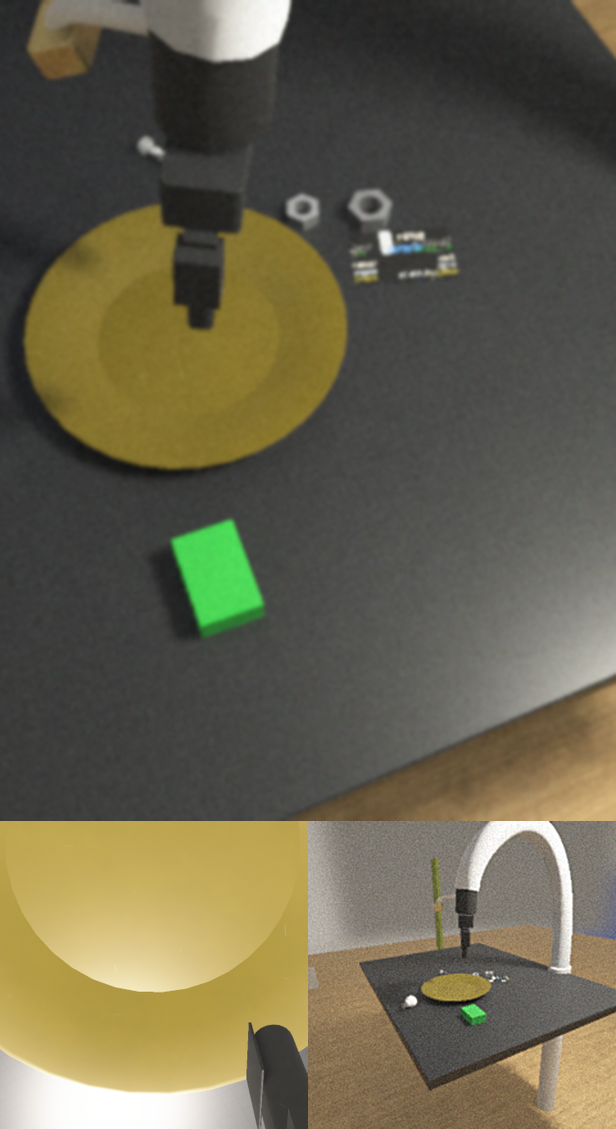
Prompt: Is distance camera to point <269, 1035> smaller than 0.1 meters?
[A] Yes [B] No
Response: B

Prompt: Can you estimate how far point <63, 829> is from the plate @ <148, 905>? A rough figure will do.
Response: 0.06 meters

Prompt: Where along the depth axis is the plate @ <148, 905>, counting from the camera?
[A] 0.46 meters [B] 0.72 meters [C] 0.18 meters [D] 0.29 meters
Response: D

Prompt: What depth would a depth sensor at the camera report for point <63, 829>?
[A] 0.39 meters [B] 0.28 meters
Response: B

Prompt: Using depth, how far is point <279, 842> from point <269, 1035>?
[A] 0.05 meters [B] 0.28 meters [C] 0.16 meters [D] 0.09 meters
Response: C

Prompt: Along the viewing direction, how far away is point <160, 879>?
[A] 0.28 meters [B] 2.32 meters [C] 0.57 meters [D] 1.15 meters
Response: A

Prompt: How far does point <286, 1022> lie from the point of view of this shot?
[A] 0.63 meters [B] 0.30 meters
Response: B

